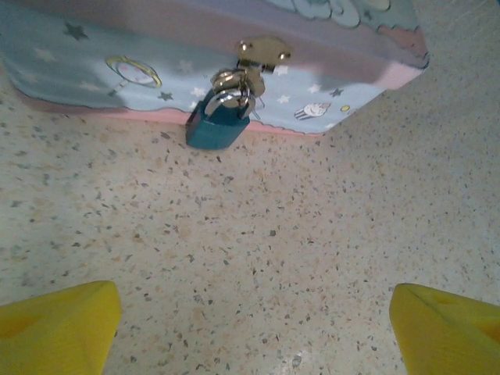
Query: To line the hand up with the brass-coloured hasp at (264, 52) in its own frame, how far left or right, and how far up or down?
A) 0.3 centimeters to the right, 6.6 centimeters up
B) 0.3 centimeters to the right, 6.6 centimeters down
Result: A) 0.3 centimeters to the right, 6.6 centimeters up
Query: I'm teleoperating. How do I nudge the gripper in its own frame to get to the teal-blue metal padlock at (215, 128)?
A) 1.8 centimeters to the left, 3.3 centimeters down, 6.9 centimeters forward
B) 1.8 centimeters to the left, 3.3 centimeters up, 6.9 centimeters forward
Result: B) 1.8 centimeters to the left, 3.3 centimeters up, 6.9 centimeters forward
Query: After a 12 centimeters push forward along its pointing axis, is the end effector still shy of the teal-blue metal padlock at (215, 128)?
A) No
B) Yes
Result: A) No
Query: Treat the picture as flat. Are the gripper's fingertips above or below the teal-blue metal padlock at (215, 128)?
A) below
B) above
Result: A) below
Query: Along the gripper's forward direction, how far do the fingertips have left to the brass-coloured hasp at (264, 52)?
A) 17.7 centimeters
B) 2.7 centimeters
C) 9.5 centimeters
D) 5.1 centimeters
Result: D) 5.1 centimeters
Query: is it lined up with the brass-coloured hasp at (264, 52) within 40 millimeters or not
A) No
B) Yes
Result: A) No
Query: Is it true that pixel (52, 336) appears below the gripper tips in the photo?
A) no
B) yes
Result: B) yes
